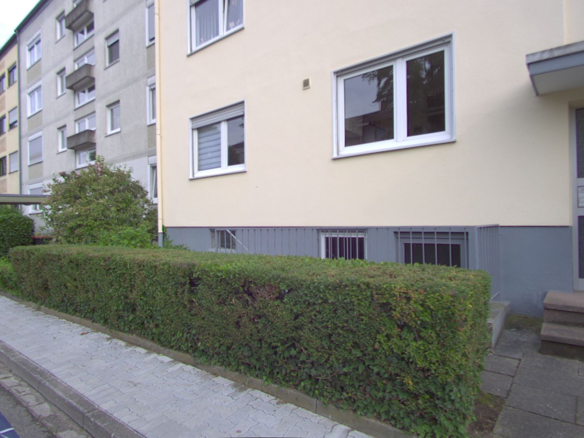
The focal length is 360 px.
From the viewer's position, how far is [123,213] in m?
8.86

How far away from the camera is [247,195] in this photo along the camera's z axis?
23.1 feet

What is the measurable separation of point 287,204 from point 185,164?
3.10 m

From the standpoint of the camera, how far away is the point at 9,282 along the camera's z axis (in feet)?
23.7

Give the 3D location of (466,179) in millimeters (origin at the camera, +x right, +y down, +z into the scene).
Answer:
(2190, -487, 4757)

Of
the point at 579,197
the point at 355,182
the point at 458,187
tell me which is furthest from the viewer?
the point at 355,182

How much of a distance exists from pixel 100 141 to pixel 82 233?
26.8ft

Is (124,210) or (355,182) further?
(124,210)

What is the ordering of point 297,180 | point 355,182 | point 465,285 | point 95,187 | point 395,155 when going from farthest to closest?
point 95,187, point 465,285, point 297,180, point 355,182, point 395,155

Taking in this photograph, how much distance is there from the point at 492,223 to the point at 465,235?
0.32 meters

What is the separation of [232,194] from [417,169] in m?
3.61

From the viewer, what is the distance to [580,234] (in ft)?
14.0

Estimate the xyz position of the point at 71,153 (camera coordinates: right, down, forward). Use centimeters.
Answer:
(-1049, -306, 1661)

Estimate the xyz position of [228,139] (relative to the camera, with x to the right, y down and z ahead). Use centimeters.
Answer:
(-134, -162, 761)

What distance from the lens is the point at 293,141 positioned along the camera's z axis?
6375 millimetres

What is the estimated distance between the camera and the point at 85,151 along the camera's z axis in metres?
15.8

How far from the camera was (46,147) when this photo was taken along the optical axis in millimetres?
18645

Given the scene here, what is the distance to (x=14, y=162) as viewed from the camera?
22.1 metres

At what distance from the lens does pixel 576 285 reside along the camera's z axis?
4.14 meters

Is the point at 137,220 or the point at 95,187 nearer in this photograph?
the point at 95,187

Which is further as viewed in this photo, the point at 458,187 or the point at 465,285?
the point at 465,285

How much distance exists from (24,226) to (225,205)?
23.9ft

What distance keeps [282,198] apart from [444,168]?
2.69 metres
